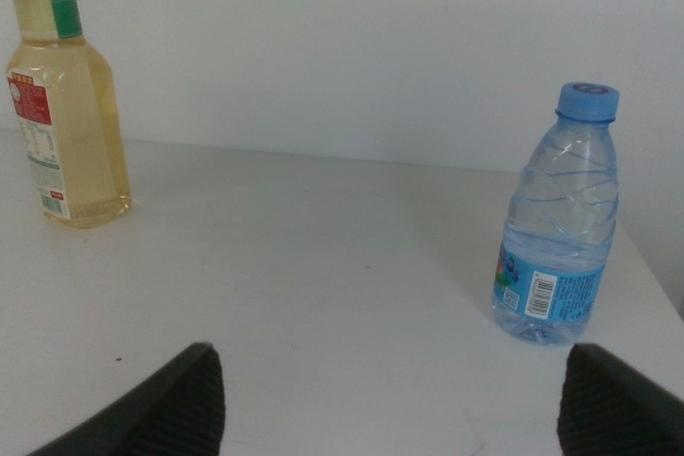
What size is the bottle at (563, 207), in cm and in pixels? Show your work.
Physical size ~ 16.7 cm
Opposite edges: (532, 342), (593, 84)
Size in pixels = sqrt((593 - 532)**2 + (342 - 84)**2) = 265 px
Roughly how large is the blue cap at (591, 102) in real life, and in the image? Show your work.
Physical size ~ 3.0 cm
Opposite edges: (560, 97), (616, 107)
Size in pixels = sqrt((616 - 560)**2 + (107 - 97)**2) = 57 px
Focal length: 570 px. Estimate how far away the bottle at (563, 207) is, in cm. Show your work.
Distance = focal length * physical size / size in pixels = 570 * 16.7 / 265 = 35.9 cm
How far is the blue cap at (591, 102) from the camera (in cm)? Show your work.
Distance = focal length * physical size / size in pixels = 570 * 3.0 / 57 = 30.0 cm
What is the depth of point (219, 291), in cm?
41.4
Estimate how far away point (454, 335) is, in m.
0.39
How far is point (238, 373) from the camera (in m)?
0.34
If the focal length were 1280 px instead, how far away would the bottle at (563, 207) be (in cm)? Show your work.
Distance = focal length * physical size / size in pixels = 1280 * 16.7 / 265 = 80.7 cm
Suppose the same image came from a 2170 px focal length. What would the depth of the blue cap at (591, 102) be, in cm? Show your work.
Distance = focal length * physical size / size in pixels = 2170 * 3.0 / 57 = 114.2 cm
